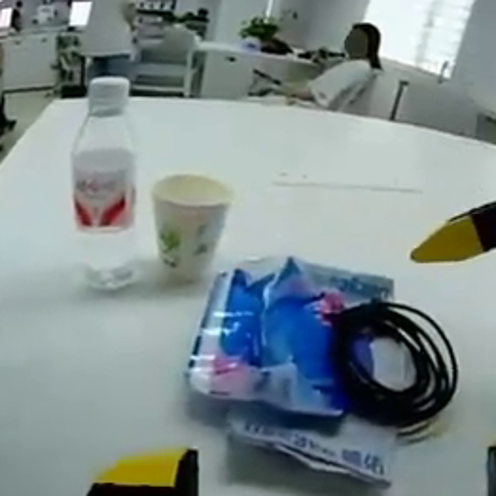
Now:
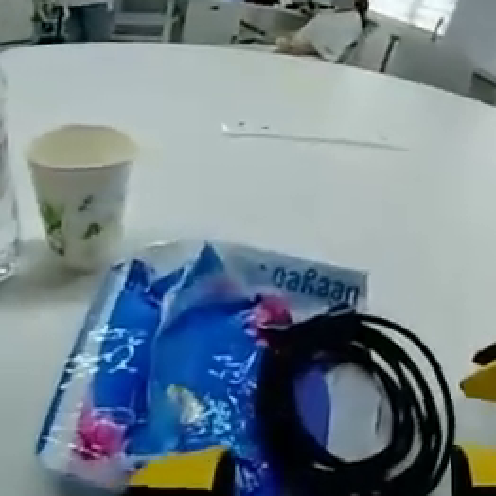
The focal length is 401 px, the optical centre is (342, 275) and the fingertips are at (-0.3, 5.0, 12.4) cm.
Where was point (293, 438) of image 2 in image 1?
[353, 376]
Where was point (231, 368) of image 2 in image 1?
[309, 336]
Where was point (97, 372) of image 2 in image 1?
[222, 336]
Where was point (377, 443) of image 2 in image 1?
[406, 382]
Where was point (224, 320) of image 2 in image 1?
[300, 308]
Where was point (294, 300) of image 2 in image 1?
[346, 296]
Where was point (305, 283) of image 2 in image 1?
[351, 286]
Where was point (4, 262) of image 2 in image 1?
[126, 271]
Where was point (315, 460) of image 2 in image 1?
[367, 389]
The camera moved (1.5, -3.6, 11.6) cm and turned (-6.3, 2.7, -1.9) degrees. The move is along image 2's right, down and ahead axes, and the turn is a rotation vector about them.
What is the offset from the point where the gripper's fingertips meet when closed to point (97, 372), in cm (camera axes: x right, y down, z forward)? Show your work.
Same point in image 1: (222, 336)
Lens distortion: too large to triangulate
Depth ≈ 15.7 cm
Right of the camera ≈ -11.4 cm
Down from the camera ≈ 4.5 cm
From the fingertips = (right, down, depth) - fingertips = (-11.4, 4.5, 15.7) - (-0.3, 5.0, 12.4) = (-11.1, -0.5, 3.3) cm
Would closing now pinch that exact spot? no
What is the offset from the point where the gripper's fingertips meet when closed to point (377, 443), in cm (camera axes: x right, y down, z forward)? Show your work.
Same point in image 1: (406, 382)
Lens distortion: noticeable, but triangulation still works here
Without the rotation = (406, 382) rotated by (6.3, -2.7, 1.9) degrees = (383, 337)
Disparity in y = 337 - 443 = -106 px
Pixels from centre = 337 - 275 = 62 px
Depth = (focal length * move down - pixels from centre * move ahead) / disparity = (401 * (-3.6) - 62 * 11.6) / (-106) = (-1443.6 - 719.2) / (-106) = -2162.8 / (-106) = 20.4 cm
Right of the camera ≈ 1.9 cm
Down from the camera ≈ 9.2 cm
From the fingertips = (right, down, depth) - fingertips = (1.9, 9.2, 20.4) - (-0.3, 5.0, 12.4) = (2.2, 4.2, 8.0) cm
Would closing now pinch that exact spot? no
